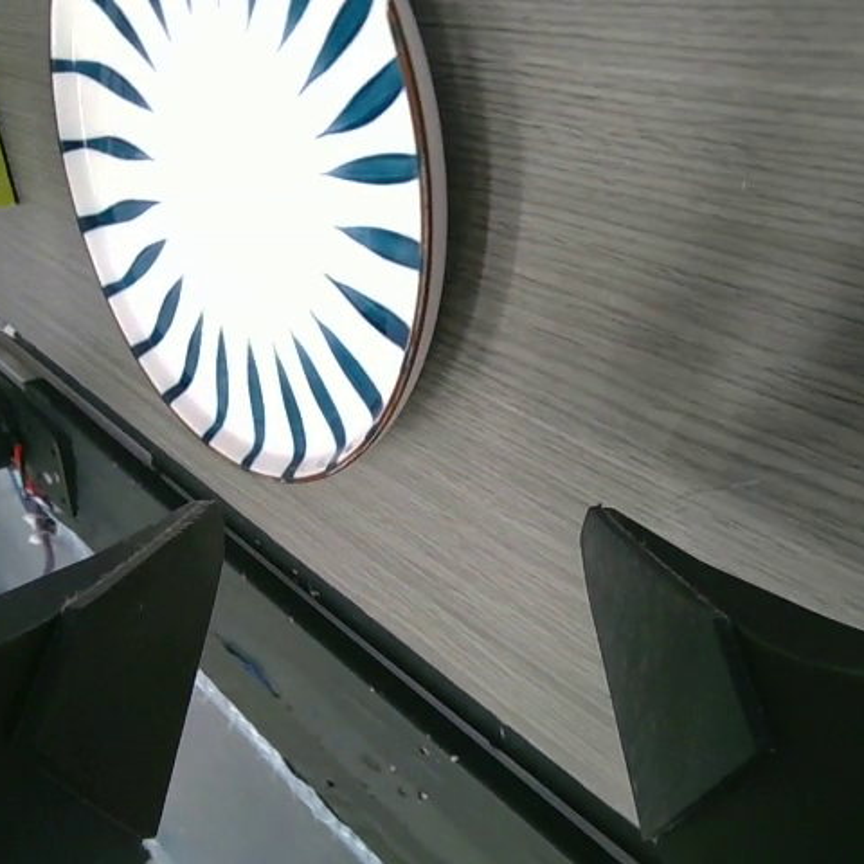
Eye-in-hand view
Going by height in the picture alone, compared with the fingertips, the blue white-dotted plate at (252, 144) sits higher.
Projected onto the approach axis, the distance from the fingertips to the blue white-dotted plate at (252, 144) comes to 13 cm.
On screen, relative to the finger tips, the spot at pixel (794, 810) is lower.
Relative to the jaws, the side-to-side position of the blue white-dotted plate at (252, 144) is 5 cm left.
